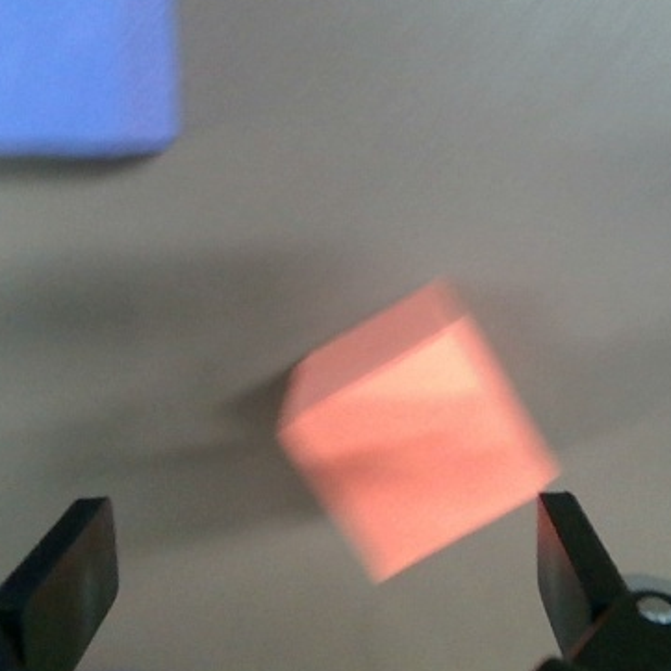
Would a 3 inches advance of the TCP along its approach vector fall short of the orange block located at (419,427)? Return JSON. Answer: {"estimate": false}
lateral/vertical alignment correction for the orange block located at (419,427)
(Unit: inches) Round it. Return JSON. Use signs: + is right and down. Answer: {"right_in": 1, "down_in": 0}
